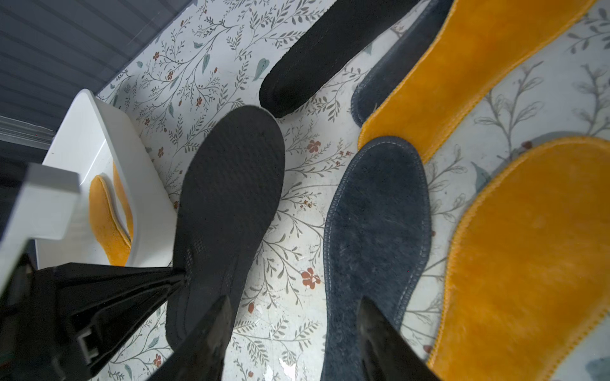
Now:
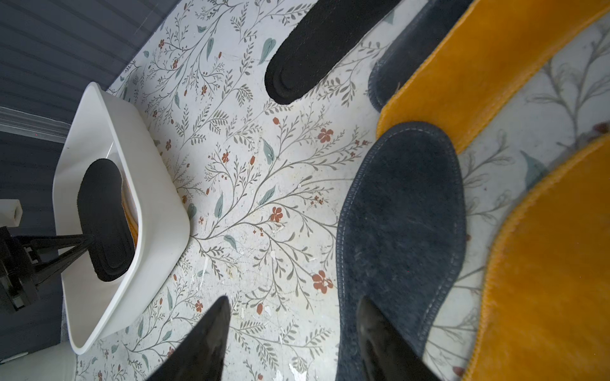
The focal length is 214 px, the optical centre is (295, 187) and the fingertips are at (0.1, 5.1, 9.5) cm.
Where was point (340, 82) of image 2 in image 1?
[326, 100]
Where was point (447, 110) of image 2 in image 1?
[414, 127]
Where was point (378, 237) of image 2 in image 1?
[360, 235]
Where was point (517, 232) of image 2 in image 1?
[470, 227]
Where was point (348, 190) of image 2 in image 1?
[334, 194]
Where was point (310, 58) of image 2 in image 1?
[301, 78]
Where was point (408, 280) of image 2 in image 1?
[385, 272]
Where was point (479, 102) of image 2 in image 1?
[439, 122]
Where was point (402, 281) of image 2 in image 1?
[380, 272]
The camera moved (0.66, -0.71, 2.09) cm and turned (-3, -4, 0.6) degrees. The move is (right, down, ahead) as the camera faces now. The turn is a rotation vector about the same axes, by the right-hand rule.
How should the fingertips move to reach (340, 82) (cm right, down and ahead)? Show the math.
In image 1: (326, 100)
Lens distortion: small
Corrected for the turn = (326, 100) rotated by (3, 4, -0.6) degrees = (341, 85)
Disparity in y = 85 − 82 = 3 px, too small to triangulate
Depth ≈ 20.4 cm
Right of the camera ≈ 4.2 cm
Down from the camera ≈ -9.3 cm
From the fingertips = (right, down, depth) − fingertips = (4.2, -9.3, 20.4) − (0.1, 5.1, 9.5) = (4.1, -14.4, 10.9) cm
Between the fingers? no
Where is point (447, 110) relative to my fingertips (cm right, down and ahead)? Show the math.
In image 1: (414, 127)
Lens distortion: small
Corrected for the turn = (414, 127) rotated by (3, 4, -0.6) degrees = (436, 110)
Disparity in x = 436 − 447 = -11 px
Pixels from centre = 436 − 295 = 141 px
Depth = (focal length × move right − pixels from centre × move ahead) / disparity = (214 × 0.66 − 141 × 2.09) / (-11) = (141.24 − 294.69) / (-11) = -153.45 / (-11) = 13.9 cm
Right of the camera ≈ 9.9 cm
Down from the camera ≈ -4.7 cm
From the fingertips = (right, down, depth) − fingertips = (9.9, -4.7, 13.9) − (0.1, 5.1, 9.5) = (9.8, -9.8, 4.4) cm
Between the fingers? no
